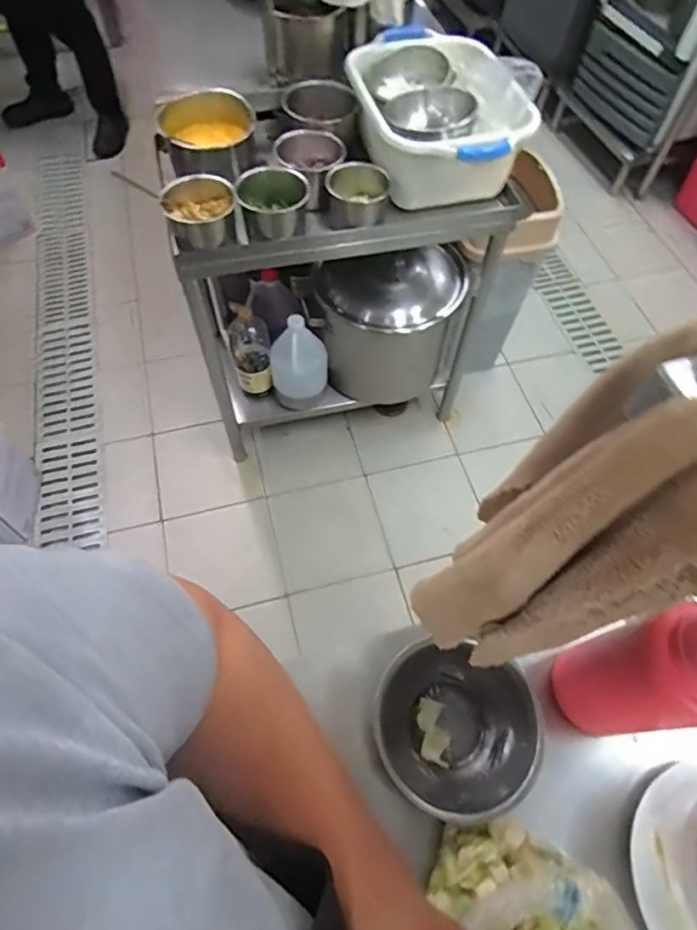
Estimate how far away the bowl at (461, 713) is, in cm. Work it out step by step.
Endpoints: (463, 643), (462, 826)
Physical span: about 17.2 cm
Apparent span = sqrt((463 - 462)^2 + (826 - 643)^2) = 183 px
Focal length: about 540 px
Distance = focal length * physical span / apparent span = 540 * 17.2 / 183 = 50.8 cm
